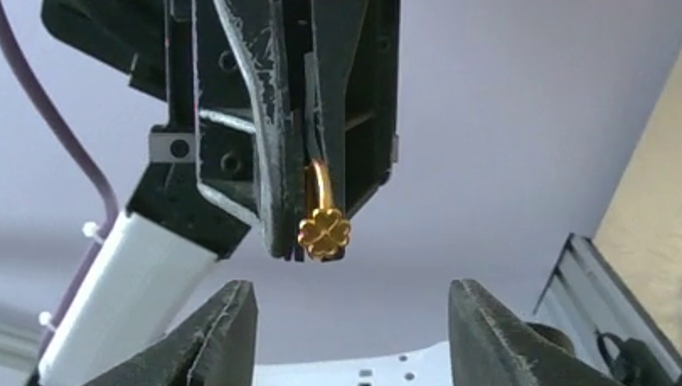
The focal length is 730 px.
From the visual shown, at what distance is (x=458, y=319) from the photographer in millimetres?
129

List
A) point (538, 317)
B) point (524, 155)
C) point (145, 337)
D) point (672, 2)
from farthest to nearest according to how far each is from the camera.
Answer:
point (538, 317)
point (524, 155)
point (672, 2)
point (145, 337)

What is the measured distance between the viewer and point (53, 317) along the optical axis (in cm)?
46.1

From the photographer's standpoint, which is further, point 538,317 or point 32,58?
point 538,317

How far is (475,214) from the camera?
2.439ft

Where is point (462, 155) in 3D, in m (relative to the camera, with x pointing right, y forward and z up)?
(0.120, 0.722, 0.036)

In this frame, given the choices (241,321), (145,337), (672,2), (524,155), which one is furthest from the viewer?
(524,155)

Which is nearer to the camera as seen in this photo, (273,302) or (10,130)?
(10,130)

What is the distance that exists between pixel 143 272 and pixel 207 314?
283 mm

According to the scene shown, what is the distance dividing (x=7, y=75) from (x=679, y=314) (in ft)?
2.06

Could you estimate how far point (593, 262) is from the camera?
26.79 inches

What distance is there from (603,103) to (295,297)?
371 millimetres

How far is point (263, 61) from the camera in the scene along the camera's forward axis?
0.584 feet

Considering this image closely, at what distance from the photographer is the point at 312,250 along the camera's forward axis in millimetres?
153

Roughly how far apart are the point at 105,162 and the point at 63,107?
0.07 meters

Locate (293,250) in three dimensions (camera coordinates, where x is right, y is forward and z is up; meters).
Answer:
(-0.010, 0.160, -0.013)

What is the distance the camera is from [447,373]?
0.46 metres

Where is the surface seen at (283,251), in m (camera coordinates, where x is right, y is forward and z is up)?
(-0.012, 0.157, -0.013)

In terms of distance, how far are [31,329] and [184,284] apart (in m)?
0.49

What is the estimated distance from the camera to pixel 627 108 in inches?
27.36

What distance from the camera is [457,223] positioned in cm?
74.9

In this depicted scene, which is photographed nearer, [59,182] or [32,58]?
[32,58]

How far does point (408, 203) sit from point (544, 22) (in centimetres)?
21.6
